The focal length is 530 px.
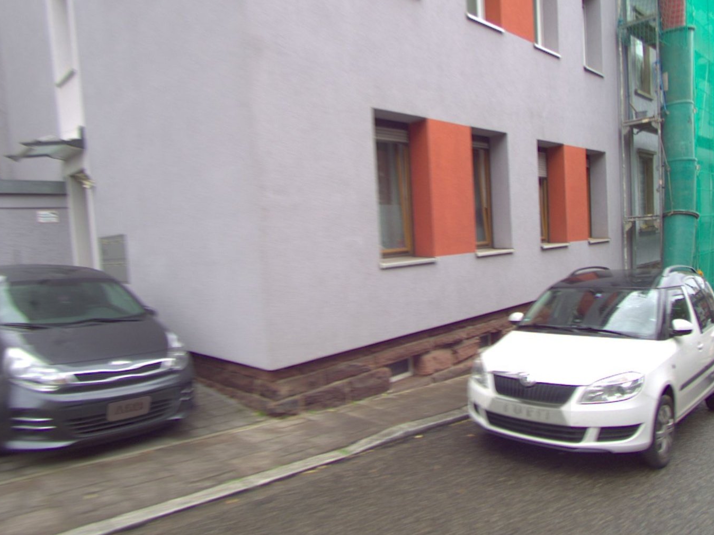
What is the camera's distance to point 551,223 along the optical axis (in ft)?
32.7

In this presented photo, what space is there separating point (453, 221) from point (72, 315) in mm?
4742

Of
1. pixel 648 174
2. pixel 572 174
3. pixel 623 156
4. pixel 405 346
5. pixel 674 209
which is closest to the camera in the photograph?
pixel 405 346

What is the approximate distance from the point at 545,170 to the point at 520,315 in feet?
16.3

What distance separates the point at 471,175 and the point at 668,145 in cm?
515

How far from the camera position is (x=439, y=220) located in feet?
23.2

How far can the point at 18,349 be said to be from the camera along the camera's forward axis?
169 inches

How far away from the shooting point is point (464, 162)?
744 cm

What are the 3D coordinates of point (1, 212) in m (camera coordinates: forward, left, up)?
(8.88, 5.94, 0.89)

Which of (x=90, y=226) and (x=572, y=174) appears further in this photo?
(x=572, y=174)

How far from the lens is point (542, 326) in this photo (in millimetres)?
5052

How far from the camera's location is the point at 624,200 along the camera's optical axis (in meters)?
11.6

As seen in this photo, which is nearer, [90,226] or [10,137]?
[90,226]

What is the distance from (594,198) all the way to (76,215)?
10.4m

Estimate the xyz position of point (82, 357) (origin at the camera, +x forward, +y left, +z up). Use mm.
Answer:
(4316, 2237, -713)

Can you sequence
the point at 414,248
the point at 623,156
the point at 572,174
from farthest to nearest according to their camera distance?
the point at 623,156 → the point at 572,174 → the point at 414,248

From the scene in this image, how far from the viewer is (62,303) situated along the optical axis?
5869 mm

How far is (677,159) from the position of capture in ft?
35.4

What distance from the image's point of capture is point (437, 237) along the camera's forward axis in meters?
7.01

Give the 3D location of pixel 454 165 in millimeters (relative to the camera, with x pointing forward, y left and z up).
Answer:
(7270, -1351, 1351)

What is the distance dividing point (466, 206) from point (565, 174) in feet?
10.9

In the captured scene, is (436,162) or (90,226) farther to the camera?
(90,226)

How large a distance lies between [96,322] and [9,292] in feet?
5.60
